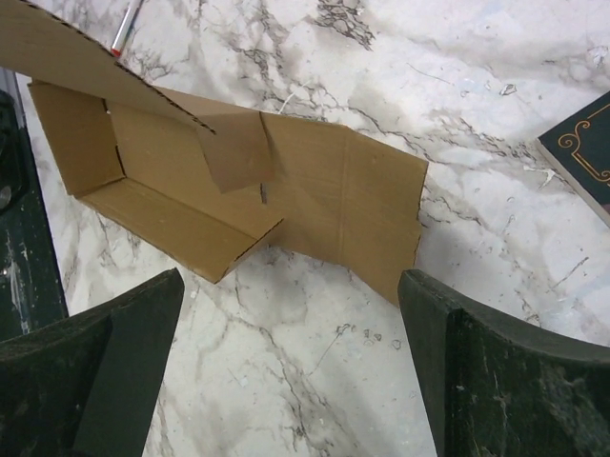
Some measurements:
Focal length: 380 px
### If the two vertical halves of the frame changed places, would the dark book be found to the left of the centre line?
yes

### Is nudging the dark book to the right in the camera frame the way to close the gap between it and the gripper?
no

